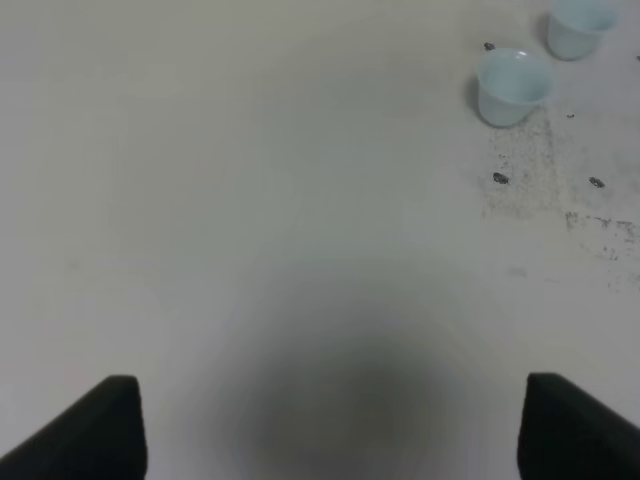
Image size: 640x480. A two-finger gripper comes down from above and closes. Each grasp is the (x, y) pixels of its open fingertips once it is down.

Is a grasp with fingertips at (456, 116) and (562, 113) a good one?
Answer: Yes

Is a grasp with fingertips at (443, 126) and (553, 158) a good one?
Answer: No

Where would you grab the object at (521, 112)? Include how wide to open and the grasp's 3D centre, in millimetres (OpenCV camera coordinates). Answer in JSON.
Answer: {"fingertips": [[455, 83], [554, 119]], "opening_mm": 79, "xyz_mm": [136, -109, 467]}

